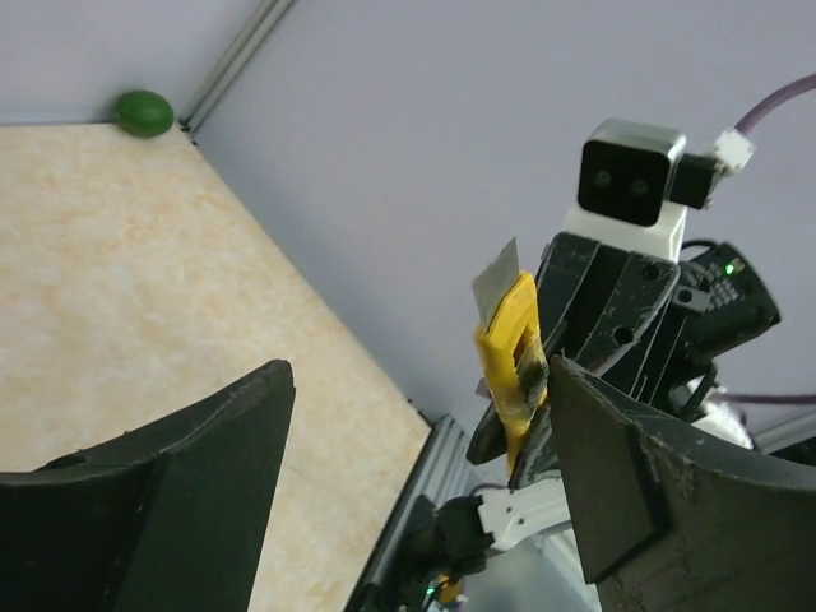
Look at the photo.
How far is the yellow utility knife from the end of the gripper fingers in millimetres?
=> 40 mm
